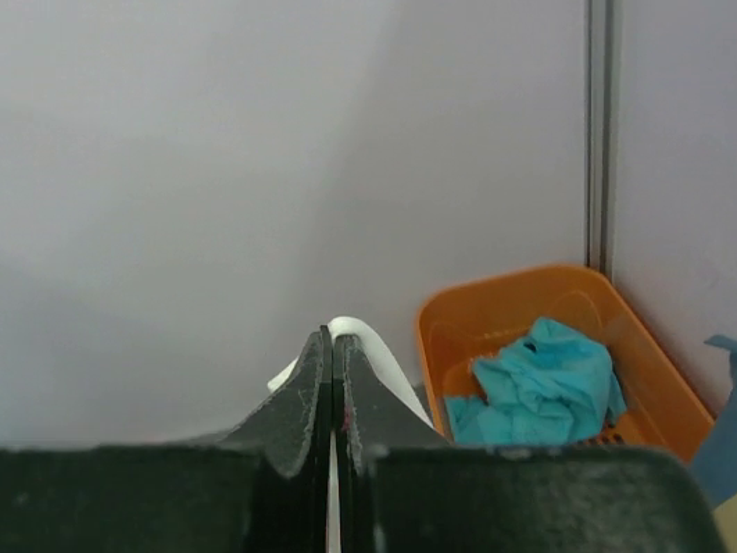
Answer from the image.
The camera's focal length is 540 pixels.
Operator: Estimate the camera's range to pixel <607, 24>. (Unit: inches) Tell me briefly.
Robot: It's roughly 24 inches from the lens.
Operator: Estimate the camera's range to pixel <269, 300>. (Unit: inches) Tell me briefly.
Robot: It's roughly 31 inches from the lens.
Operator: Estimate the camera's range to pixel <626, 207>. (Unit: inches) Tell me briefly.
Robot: It's roughly 28 inches from the lens.
